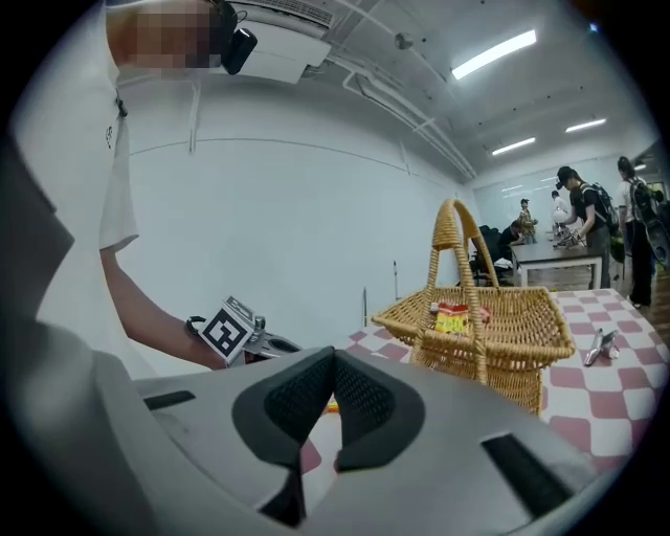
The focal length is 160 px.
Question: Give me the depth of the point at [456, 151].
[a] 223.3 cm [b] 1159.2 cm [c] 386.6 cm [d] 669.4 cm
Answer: a

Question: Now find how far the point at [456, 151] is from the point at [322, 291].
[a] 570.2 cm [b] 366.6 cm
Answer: b

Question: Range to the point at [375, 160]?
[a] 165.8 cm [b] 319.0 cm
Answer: a

